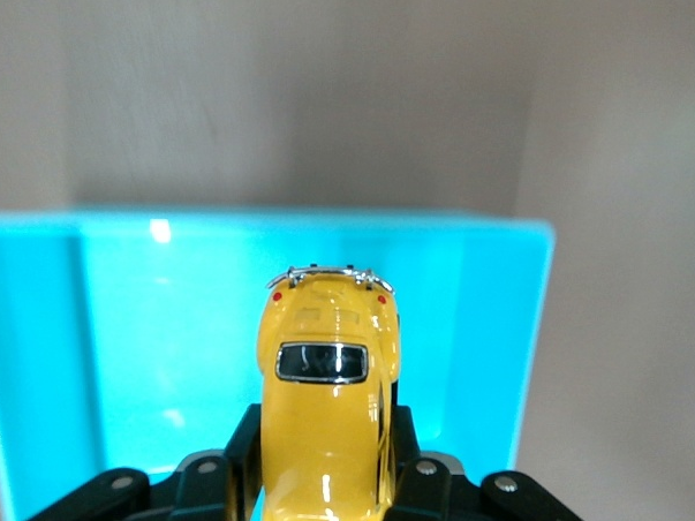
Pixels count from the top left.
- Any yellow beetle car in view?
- Yes
